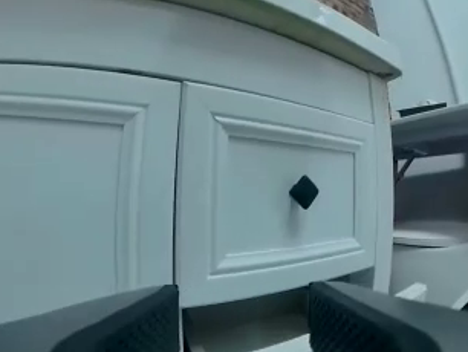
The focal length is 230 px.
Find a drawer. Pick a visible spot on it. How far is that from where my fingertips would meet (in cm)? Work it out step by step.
Where the fingertips would meet: at (253, 271), depth ≈ 11.0 cm
Drawer: at (245, 239), depth ≈ 22.8 cm
Forward = object depth − fingertip depth = 22.8 − 11.0 = 11.8 cm
Right of the fingertips ≈ 0.0 cm
Down from the fingertips ≈ 2.3 cm
Distance = √(forward² + right² + down²) = √(11.8² + 0.0² + 2.3²) = 12.0 cm
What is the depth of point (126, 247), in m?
0.182
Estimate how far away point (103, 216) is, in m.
0.178
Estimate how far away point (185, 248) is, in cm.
20.2
